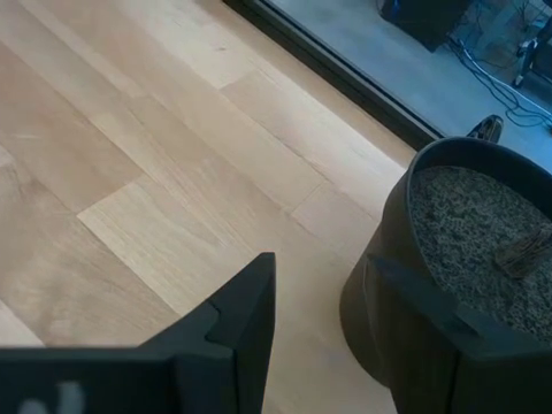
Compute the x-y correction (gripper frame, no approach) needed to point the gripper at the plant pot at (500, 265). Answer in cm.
Right: 8.2 cm, down: 2.6 cm.
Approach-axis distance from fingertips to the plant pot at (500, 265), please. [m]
0.051 m.
